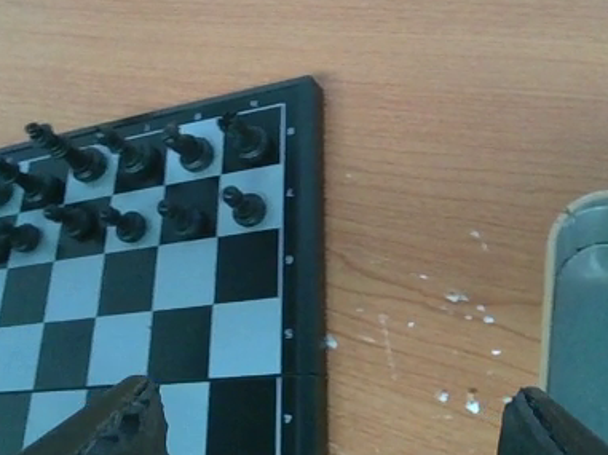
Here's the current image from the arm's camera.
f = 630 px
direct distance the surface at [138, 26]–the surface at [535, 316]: 29.0 cm.
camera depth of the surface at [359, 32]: 31.6 cm.
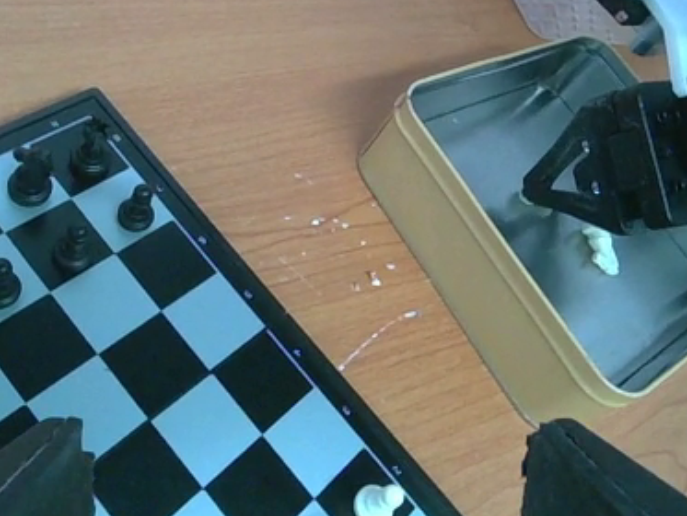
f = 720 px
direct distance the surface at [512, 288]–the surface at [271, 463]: 13.5 cm.
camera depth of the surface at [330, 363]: 31.7 cm.
